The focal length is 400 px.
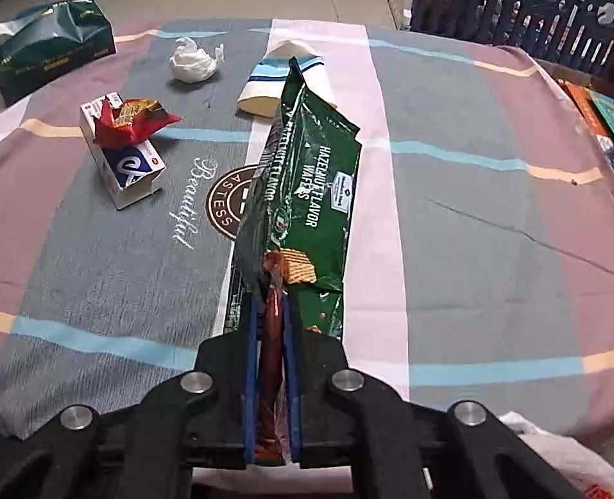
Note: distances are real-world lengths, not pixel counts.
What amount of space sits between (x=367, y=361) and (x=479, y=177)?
0.21 metres

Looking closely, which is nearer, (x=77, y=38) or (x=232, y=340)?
(x=232, y=340)

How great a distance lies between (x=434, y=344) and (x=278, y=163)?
0.18 meters

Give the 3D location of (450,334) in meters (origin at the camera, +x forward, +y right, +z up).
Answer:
(0.258, 0.099, -0.060)

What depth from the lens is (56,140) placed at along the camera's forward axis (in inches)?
12.63

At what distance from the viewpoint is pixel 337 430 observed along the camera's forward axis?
0.229ft

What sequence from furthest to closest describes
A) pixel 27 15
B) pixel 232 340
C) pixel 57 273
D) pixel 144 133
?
pixel 27 15 > pixel 144 133 > pixel 57 273 > pixel 232 340

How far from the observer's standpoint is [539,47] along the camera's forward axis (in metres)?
1.35

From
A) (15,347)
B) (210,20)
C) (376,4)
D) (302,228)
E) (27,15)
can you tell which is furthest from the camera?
(376,4)

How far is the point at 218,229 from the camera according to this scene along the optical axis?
0.942 feet

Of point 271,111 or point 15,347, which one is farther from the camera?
point 271,111

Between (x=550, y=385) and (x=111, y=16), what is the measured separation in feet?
6.43

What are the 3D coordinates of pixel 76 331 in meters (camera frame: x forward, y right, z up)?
(0.228, -0.152, -0.059)

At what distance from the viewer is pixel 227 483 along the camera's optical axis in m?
0.20

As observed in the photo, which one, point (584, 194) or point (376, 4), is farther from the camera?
point (376, 4)

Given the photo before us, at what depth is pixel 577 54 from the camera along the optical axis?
1.34 meters

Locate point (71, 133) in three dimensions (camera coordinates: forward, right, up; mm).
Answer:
(329, -233, 111)

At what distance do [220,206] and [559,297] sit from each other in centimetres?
28.8

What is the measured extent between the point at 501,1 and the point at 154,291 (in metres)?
1.64

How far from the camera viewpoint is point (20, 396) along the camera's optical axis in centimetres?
19.6

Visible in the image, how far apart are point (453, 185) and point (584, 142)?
22.7cm

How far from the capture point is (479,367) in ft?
0.81

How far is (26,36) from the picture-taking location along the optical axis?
31.8cm
